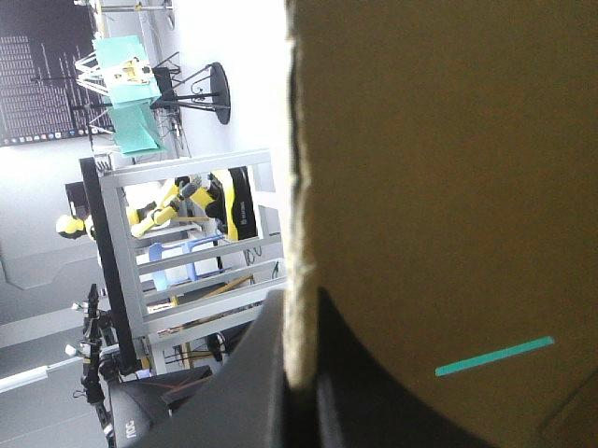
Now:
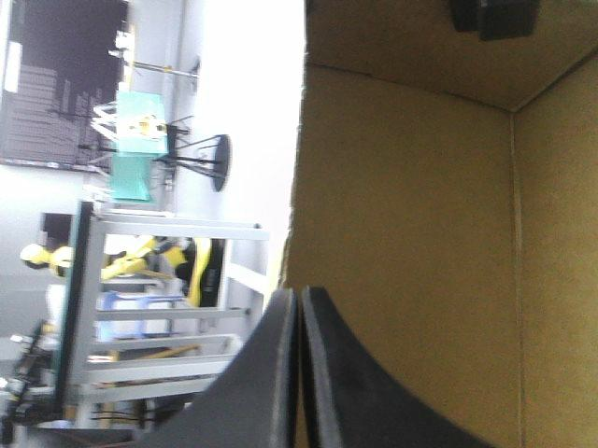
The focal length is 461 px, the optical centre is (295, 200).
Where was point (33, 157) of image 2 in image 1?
[35, 133]
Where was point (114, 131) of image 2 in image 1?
[102, 84]
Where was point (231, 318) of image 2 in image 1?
[273, 244]
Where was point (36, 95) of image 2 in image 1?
[16, 67]
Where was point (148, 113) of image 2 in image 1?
[129, 56]
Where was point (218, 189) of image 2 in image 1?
[225, 121]
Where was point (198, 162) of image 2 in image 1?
[196, 98]
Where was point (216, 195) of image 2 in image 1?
[224, 128]
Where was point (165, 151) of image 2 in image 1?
[159, 93]
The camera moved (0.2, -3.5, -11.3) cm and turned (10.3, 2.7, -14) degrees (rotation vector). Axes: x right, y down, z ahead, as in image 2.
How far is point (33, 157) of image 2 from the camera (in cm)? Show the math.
Same point in image 1: (35, 133)
Lens distortion: small
Without the rotation = (35, 133) rotated by (-10.3, -2.7, 14) degrees = (26, 151)
Parallax in x = 26 - 33 = -7 px, too small to triangulate
Depth ≈ 442.6 cm
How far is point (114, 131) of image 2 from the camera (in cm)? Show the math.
Same point in image 1: (102, 84)
Lens distortion: small
Without the rotation = (102, 84) rotated by (-10.3, -2.7, 14) degrees = (107, 122)
Parallax in y = 122 - 131 = -9 px, too small to triangulate
Depth ≈ 326.9 cm
